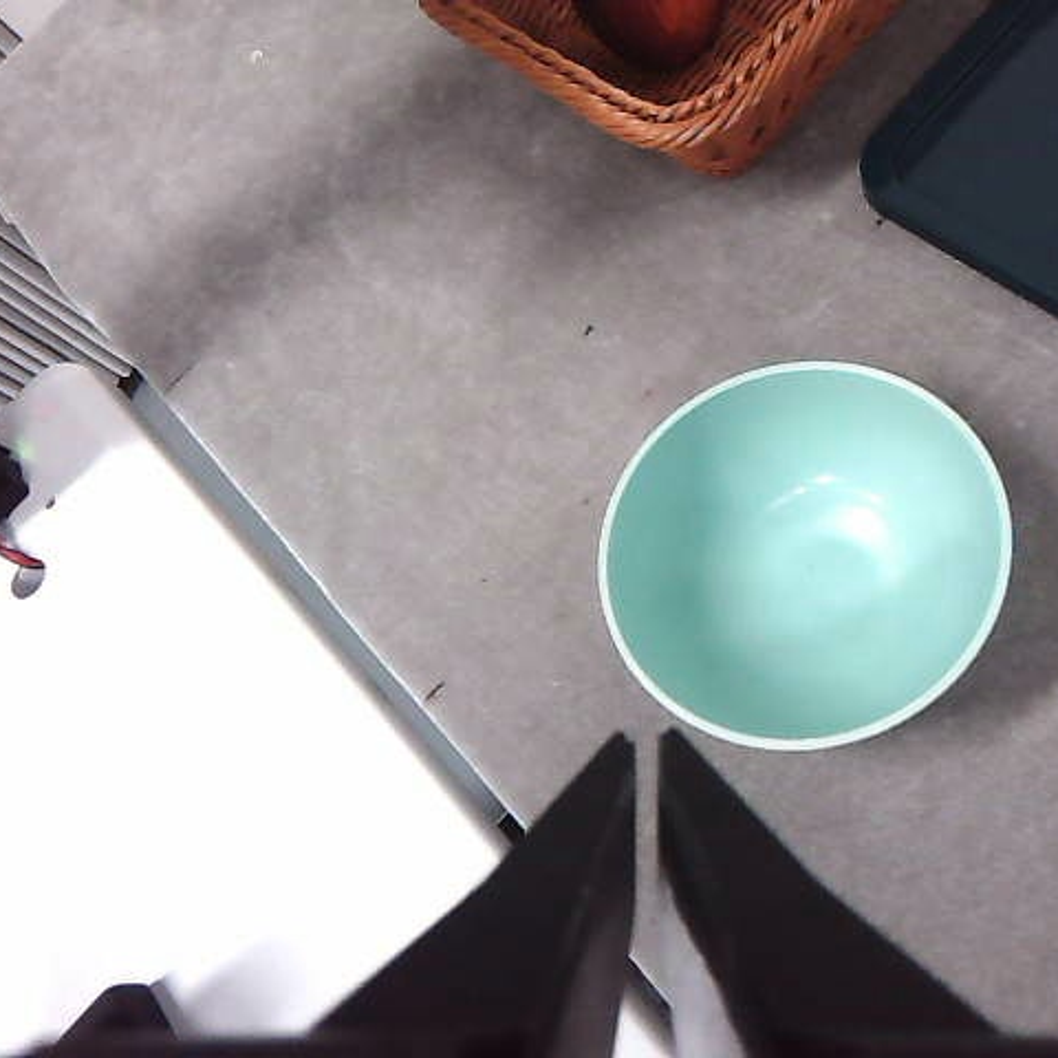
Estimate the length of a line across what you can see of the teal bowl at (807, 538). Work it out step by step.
Real size ≈ 12.3 cm
Opposite edges: (600, 555), (1010, 555)
Size in pixels = 1010 - 600 = 410 px
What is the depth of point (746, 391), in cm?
32.3
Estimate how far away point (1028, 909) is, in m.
0.285
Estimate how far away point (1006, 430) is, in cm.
33.8
